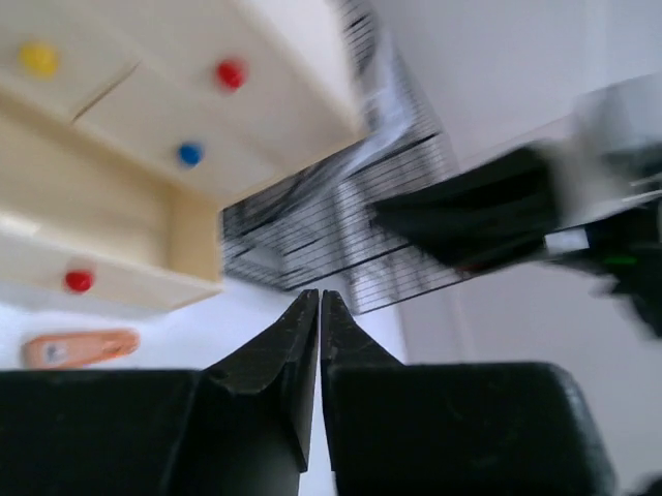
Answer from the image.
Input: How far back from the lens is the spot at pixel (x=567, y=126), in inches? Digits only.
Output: 34.7
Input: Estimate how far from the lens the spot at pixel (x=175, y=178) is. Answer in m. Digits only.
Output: 0.358
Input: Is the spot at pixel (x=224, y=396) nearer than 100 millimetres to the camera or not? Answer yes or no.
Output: Yes.
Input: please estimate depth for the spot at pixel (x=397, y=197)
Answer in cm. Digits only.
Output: 29.0
